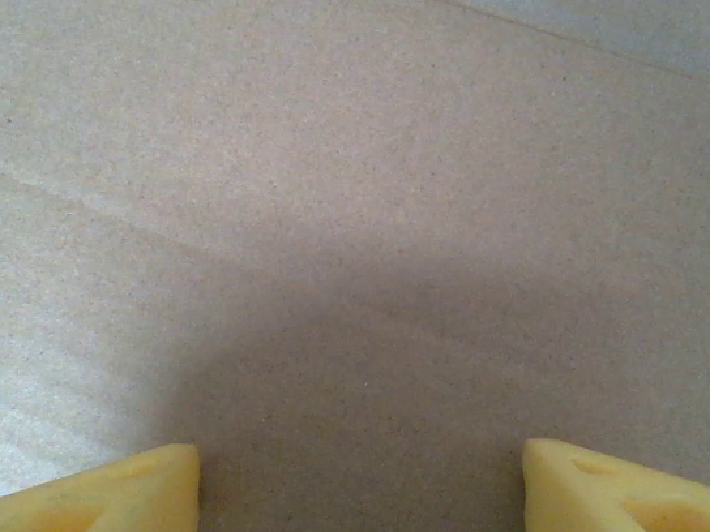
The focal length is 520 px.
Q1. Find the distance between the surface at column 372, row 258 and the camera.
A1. 10.1 centimeters

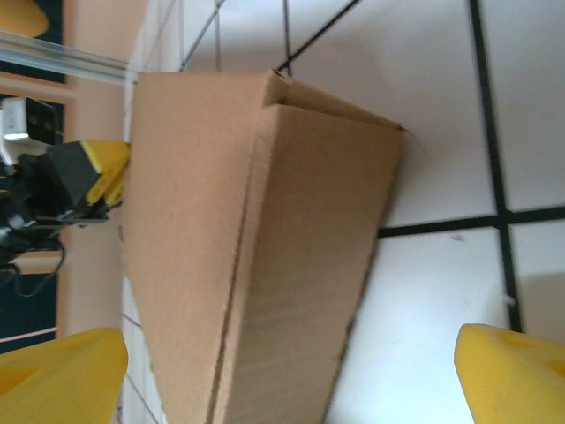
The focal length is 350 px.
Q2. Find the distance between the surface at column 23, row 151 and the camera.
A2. 33.9 centimeters

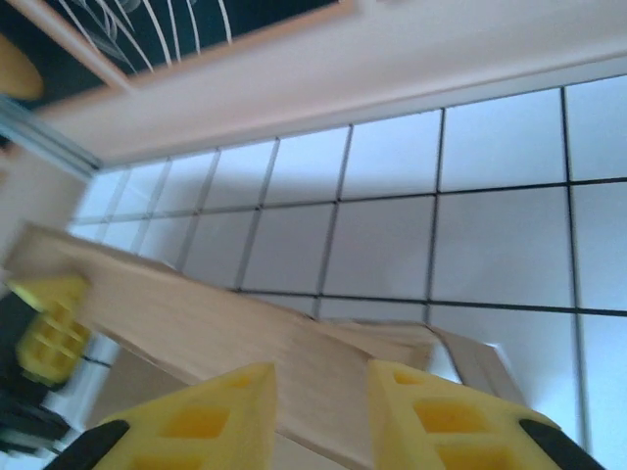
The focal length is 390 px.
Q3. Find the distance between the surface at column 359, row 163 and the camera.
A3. 40.4 centimeters

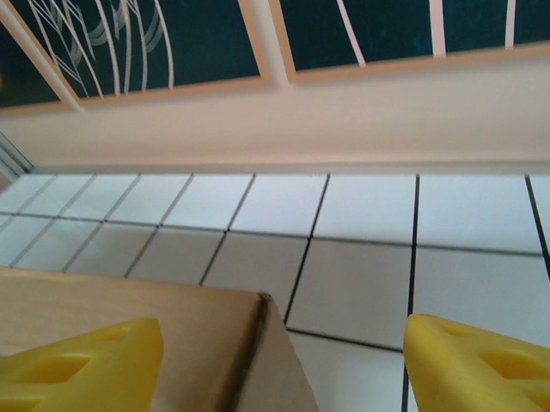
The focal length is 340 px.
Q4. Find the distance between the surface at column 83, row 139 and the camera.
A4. 57.7 centimeters

